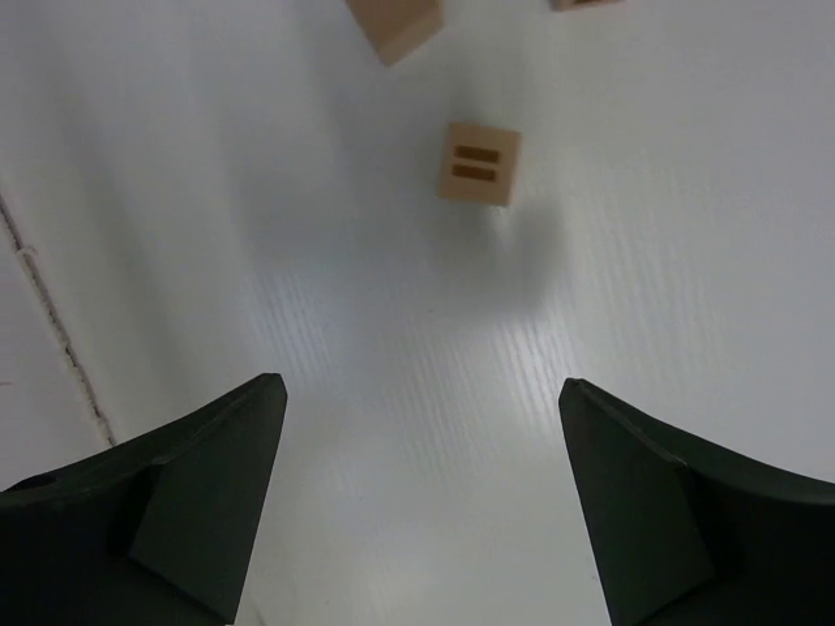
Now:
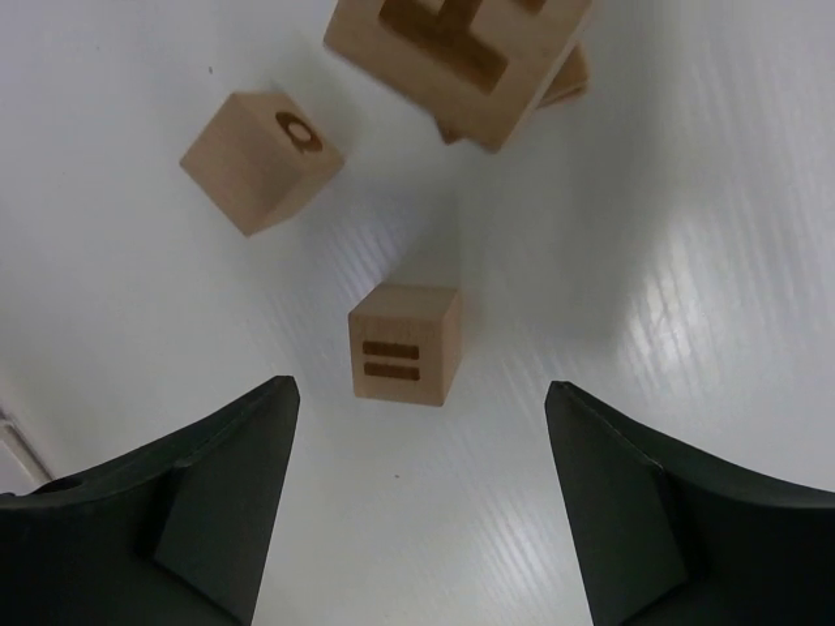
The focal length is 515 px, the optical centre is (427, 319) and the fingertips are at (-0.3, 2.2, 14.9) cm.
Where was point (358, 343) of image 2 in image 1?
[450, 147]
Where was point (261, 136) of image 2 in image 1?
out of view
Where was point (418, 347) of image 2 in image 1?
[499, 152]
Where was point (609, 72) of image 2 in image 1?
out of view
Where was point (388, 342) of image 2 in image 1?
[476, 147]
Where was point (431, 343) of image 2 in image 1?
[508, 151]
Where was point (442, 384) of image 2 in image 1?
[510, 187]
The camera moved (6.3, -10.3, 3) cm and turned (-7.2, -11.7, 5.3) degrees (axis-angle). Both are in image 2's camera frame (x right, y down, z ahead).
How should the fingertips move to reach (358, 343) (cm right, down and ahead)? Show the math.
Match in image 1: (450, 147)
Lens distortion: small
Without the rotation = (450, 147) rotated by (7.2, 11.7, -5.3) degrees = (541, 59)
Shift in y = 59 - 343 = -284 px
Pixels from centre = 59 - 319 = -260 px
Depth = (focal length · move down - pixels from centre · move ahead) / shift = (515 · (-10.3) - (-260) · 3) / (-284) = (-5304.5 - (-780)) / (-284) = -4524.5 / (-284) = 15.9 cm
Right of the camera = (x - centre x) · depth / focal length = (358 - 427) · 15.9 / 515 = -2.1 cm
Down from the camera = (y - centre y) · depth / focal length = (343 - 319) · 15.9 / 515 = 0.7 cm
Offset = (right, down, depth) - fingertips = (-2.1, 0.7, 15.9) - (-0.3, 2.2, 14.9) = (-1.8, -1.5, 1.0) cm
Between the fingers? no
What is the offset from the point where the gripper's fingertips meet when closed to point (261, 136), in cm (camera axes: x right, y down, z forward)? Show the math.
Match in image 1: out of view, so can't triangulate
Depth by eye ≈ 14.2 cm
Right of the camera = (x - centre x) · depth / focal length = (261 - 427) · 14.2 / 515 = -4.6 cm
Down from the camera = (y - centre y) · depth / focal length = (136 - 319) · 14.2 / 515 = -5.0 cm
Offset = (right, down, depth) - fingertips = (-4.6, -5.0, 14.2) - (-0.3, 2.2, 14.9) = (-4.3, -7.2, -0.7) cm
Between the fingers? no
